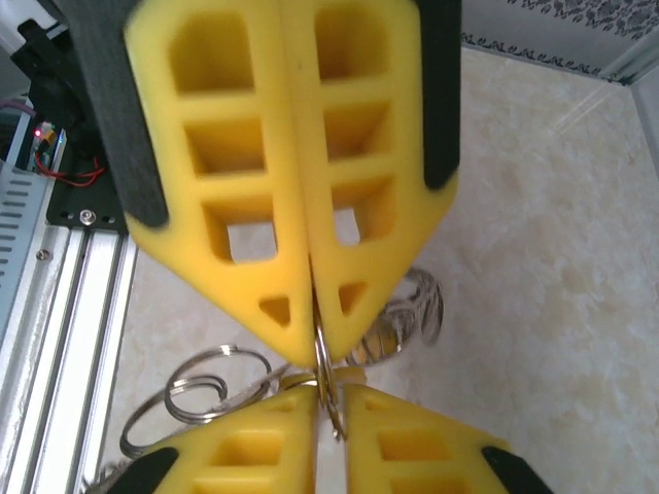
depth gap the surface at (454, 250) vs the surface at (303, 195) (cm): 41
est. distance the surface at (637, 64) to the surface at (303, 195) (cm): 88
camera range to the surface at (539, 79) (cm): 62
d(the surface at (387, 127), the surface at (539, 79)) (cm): 68
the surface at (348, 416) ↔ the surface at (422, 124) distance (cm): 5
